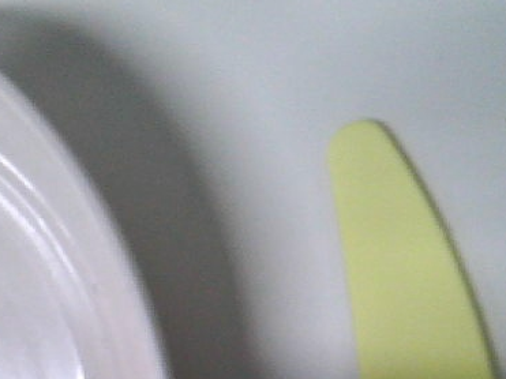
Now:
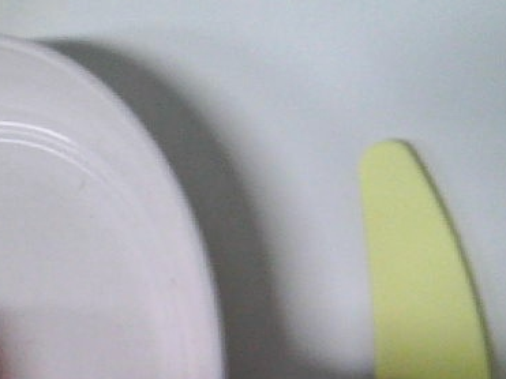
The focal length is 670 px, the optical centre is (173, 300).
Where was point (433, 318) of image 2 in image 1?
[426, 334]
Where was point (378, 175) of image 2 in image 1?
[353, 166]
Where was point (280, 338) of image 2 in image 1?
[249, 363]
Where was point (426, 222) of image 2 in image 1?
[412, 220]
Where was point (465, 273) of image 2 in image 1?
[463, 278]
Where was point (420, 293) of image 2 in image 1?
[410, 305]
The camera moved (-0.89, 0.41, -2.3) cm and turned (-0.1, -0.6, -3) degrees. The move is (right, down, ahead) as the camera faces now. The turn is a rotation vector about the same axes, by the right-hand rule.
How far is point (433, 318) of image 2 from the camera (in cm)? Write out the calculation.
Match in image 1: (426, 334)
Lens distortion: small
Corrected for the turn = (426, 334) rotated by (0.1, 0.6, 3) degrees = (432, 346)
Shift in y = 346 - 318 = 28 px
Pixels from centre = 346 - 300 = 46 px
Depth = (focal length · move down - pixels from centre · move ahead) / shift = (670 · 0.41 - 46 · (-2.3)) / 28 = (274.7 - (-105.8)) / 28 = 380.5 / 28 = 13.6 cm
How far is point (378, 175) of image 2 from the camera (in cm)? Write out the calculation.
Match in image 1: (353, 166)
Lens distortion: small
Corrected for the turn = (353, 166) rotated by (0.1, 0.6, 3) degrees = (367, 174)
Shift in x = 367 - 378 = -11 px
Pixels from centre = 367 - 173 = 194 px
Depth = (focal length · move right - pixels from centre · move ahead) / shift = (670 · (-0.89) - 194 · (-2.3)) / (-11) = (-596.3 - (-446.2)) / (-11) = -150.1 / (-11) = 13.6 cm
